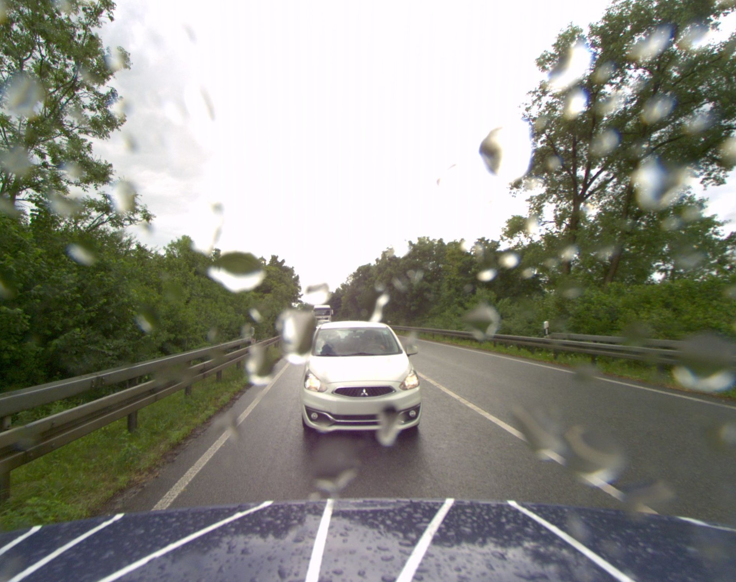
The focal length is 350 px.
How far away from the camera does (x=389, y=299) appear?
4449 centimetres

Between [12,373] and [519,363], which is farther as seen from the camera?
[519,363]

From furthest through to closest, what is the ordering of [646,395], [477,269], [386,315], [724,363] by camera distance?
[386,315], [477,269], [724,363], [646,395]

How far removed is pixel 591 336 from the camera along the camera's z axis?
1292 cm

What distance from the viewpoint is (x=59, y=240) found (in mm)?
6954

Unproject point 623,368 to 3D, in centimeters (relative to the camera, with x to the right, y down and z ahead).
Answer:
(761, 239, 1134)

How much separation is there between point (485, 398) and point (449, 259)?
26686mm

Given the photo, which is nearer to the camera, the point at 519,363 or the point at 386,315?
the point at 519,363

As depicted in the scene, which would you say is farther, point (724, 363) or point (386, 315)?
point (386, 315)

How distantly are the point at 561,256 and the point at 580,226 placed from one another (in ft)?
8.52

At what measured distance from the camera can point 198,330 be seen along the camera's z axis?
36.5ft

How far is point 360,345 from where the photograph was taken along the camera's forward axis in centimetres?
665

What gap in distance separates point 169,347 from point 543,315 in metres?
14.9

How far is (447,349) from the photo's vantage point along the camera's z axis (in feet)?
56.5

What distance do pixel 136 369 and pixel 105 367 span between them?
3.08ft

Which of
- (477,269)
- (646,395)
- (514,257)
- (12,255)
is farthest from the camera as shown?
(514,257)

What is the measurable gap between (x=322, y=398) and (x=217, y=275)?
2088cm

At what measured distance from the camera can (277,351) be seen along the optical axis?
54.3ft

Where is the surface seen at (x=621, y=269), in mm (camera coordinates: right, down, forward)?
(18757, -1435, 28848)

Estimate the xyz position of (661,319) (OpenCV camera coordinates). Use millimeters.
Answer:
(8272, 886, 10968)

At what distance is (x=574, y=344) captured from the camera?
13452mm

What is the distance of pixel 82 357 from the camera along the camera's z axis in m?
5.58

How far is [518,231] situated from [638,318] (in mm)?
18292
